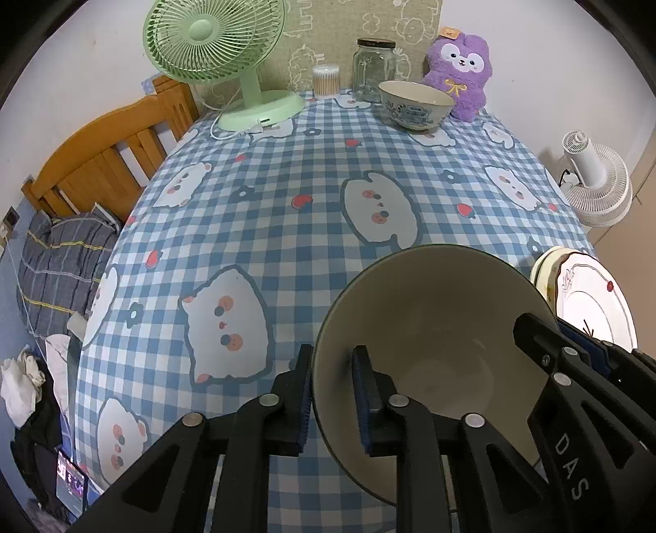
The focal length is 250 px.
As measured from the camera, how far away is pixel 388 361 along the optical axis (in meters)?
0.137

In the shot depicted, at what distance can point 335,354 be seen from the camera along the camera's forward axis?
0.109 m

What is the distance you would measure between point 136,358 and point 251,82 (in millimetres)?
463

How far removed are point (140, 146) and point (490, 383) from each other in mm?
829

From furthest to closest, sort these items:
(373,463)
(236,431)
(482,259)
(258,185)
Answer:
(258,185) → (482,259) → (373,463) → (236,431)

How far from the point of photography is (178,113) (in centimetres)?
40.5

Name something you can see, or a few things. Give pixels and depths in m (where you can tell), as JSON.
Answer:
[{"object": "checked tablecloth", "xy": [286, 172], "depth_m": 0.286}, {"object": "small patterned bowl", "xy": [414, 104], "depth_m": 0.267}, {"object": "green fan", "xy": [213, 44]}, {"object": "large cream bowl", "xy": [446, 328], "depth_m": 0.136}, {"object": "purple plush toy", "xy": [458, 74]}, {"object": "glass jar", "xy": [374, 69]}]

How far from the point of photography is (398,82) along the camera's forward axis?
317 millimetres

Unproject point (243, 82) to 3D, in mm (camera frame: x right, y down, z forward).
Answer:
(-158, -368, 323)

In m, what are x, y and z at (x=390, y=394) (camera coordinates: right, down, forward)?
(0.021, 0.039, 0.083)

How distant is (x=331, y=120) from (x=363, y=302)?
371mm

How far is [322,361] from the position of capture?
10.1 cm

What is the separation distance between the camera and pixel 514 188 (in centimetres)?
27.5

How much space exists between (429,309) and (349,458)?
3.60 inches

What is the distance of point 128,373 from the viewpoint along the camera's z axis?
0.172 meters

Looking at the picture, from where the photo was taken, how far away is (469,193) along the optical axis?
26.5 cm

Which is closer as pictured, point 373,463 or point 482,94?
point 373,463

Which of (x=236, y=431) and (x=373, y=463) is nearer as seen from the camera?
(x=236, y=431)
